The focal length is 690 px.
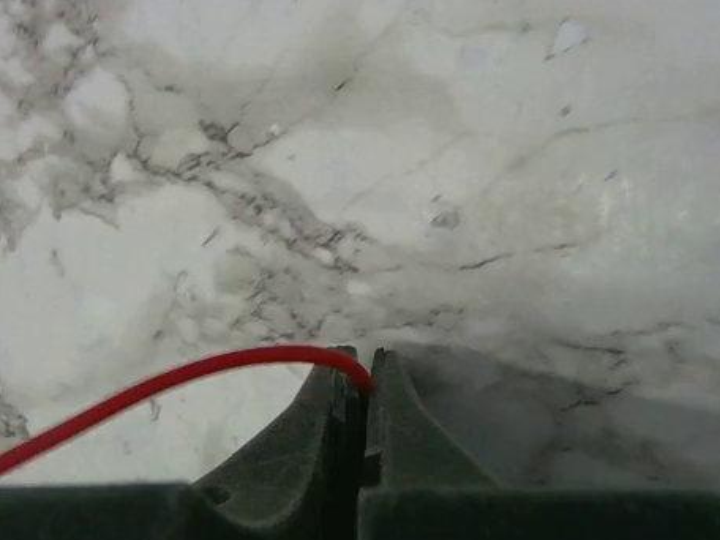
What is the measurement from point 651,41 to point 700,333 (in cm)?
4.9

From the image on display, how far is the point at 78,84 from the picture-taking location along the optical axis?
244mm

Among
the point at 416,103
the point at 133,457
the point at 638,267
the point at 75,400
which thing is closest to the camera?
the point at 638,267

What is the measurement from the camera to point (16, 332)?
29.7 centimetres

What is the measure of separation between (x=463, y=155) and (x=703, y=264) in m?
0.051

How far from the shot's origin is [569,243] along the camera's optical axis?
123 millimetres

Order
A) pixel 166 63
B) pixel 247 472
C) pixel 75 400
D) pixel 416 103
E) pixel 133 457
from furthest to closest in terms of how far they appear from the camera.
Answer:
pixel 75 400
pixel 133 457
pixel 166 63
pixel 416 103
pixel 247 472

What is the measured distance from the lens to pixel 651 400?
4.50 inches

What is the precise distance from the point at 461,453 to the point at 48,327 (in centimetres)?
23.1

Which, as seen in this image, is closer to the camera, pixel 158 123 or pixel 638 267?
pixel 638 267

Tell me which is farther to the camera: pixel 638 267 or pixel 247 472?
pixel 638 267

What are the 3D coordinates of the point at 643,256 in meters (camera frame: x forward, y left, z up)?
(0.114, -0.048, 0.002)

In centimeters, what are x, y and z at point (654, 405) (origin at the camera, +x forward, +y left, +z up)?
(11.4, -5.0, -2.3)

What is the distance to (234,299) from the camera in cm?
19.1

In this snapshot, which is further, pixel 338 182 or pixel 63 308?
pixel 63 308

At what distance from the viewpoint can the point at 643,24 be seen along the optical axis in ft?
0.365

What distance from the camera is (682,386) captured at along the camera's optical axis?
0.363 feet

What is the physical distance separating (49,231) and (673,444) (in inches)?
9.28

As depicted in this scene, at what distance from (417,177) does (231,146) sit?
6.5 centimetres

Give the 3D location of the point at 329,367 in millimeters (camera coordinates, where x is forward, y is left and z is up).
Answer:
(131, 6, -19)

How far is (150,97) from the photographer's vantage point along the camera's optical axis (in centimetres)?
21.4

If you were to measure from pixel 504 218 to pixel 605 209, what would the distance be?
20 millimetres

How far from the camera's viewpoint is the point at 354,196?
0.158 m
